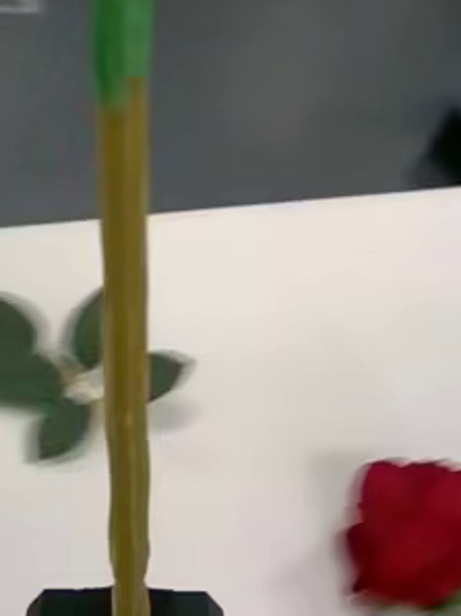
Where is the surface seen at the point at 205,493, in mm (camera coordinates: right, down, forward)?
(-14, 97, 444)

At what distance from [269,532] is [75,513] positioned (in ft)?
0.340

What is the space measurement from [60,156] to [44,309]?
1.495m

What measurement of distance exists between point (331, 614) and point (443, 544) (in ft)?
0.223

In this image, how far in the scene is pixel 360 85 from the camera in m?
2.910

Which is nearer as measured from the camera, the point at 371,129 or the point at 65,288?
the point at 65,288

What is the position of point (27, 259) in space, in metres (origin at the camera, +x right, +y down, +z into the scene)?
(-0.131, -0.031, 0.517)

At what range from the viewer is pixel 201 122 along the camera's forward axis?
2342 millimetres

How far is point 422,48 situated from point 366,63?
452 millimetres

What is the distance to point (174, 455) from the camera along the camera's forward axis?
1.484 feet

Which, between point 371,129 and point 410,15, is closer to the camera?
point 371,129

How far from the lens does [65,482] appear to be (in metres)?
0.415

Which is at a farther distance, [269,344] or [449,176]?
[449,176]

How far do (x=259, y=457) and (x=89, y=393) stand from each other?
0.102m

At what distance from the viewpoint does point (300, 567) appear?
0.435 meters

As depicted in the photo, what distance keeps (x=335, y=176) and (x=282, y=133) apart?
0.721 ft

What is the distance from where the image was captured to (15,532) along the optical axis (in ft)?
1.267

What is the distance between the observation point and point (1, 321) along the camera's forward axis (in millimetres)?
461

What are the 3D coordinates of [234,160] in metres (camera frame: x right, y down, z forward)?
(0.012, -0.413, 2.250)

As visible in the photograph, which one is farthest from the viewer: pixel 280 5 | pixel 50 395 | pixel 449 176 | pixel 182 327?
pixel 280 5

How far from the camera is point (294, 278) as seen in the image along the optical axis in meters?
0.607

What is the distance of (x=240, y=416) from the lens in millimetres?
492

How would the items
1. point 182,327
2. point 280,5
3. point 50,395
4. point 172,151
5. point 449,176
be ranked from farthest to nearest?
point 280,5, point 449,176, point 172,151, point 182,327, point 50,395
